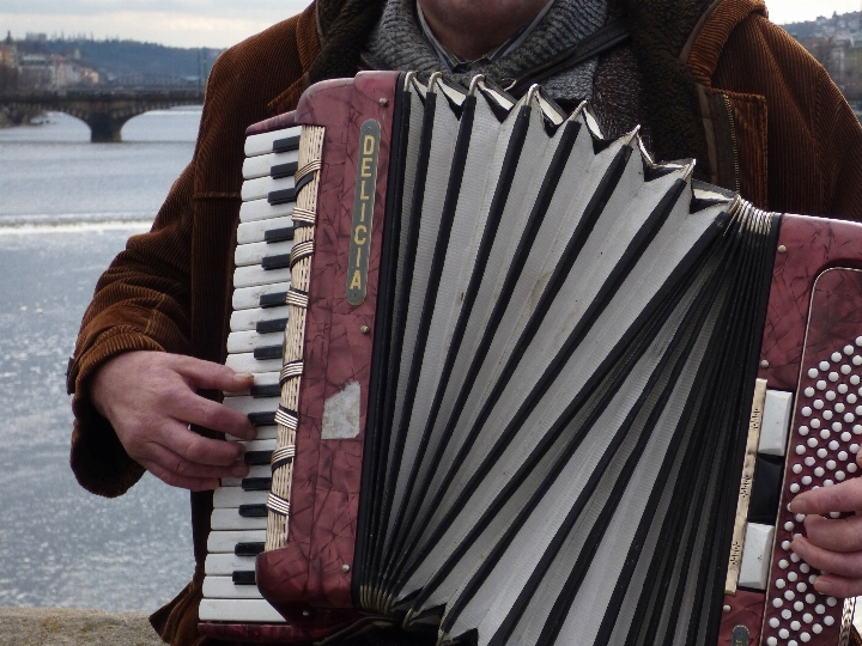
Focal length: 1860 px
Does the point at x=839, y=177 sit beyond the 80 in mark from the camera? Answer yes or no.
no
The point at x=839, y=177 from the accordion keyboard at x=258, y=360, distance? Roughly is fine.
Around 51 cm.
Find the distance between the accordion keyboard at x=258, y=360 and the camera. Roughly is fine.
The accordion keyboard at x=258, y=360 sits about 144 cm away.
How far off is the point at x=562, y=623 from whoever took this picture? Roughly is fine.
Roughly 140 cm.
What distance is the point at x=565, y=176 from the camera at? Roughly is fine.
Roughly 140 cm.
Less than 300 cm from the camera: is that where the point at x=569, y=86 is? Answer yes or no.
yes
